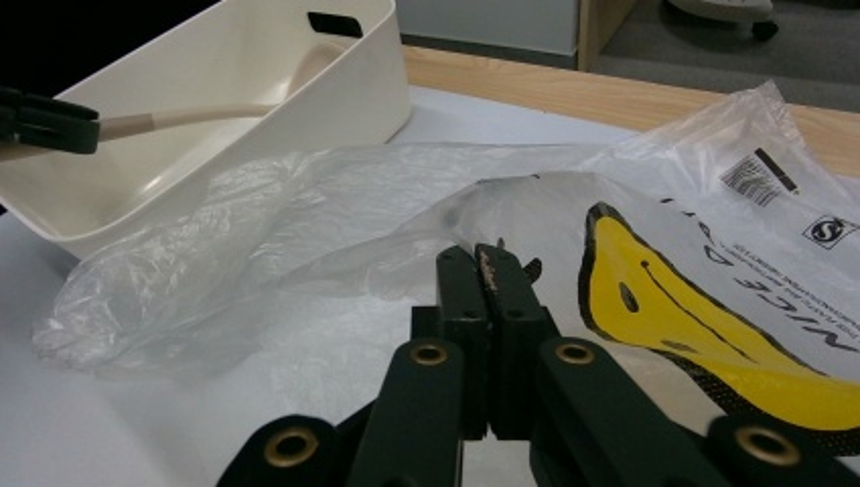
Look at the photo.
> With the gripper at the image centre, which of its sides is more likely to bump the plastic bag at (684, 228), right or left?
[A] left [B] right
B
> Would someone who claims the barcode label at (757, 177) lies right of the image centre be mistaken?
[A] yes [B] no
B
> After a pan to centre the plastic bag at (684, 228) that stops halfway, on which side of centre does the plastic bag at (684, 228) remain, right or left?
[A] right [B] left
A
